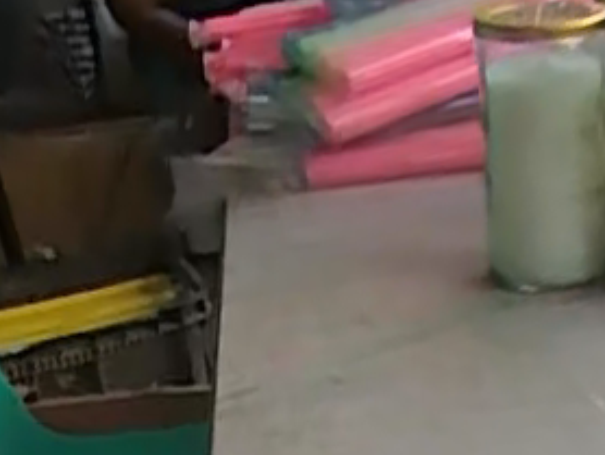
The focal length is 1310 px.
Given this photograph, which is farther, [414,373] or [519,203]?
[519,203]

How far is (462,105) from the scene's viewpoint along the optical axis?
0.924 metres

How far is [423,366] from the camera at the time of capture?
612mm

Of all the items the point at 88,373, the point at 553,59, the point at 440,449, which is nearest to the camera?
the point at 440,449

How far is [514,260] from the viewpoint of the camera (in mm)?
722

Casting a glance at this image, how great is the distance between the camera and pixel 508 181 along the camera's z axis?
2.360 feet

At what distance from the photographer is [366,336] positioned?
633mm

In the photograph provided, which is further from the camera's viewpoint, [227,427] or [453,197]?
[453,197]

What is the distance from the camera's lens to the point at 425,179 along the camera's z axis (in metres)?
0.905

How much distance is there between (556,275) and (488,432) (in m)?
0.178

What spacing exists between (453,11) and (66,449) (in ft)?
1.554

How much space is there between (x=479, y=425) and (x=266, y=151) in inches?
18.69

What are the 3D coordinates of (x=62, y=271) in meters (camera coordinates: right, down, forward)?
(-0.429, 0.078, 2.341)

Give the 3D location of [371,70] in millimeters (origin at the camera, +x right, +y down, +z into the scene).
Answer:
(48, -109, 925)

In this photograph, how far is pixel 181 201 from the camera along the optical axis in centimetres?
103.6

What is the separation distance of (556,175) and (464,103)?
23.2cm

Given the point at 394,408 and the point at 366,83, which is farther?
the point at 366,83

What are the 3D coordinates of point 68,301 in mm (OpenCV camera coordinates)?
(-420, 133, 2354)

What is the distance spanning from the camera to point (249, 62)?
1140 millimetres

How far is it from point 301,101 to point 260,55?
17.7 centimetres

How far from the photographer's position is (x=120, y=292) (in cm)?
229.5

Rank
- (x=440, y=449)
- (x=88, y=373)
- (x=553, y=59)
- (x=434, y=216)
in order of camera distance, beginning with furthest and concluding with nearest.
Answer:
(x=88, y=373) > (x=434, y=216) > (x=553, y=59) > (x=440, y=449)

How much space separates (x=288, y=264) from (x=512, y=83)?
185 millimetres
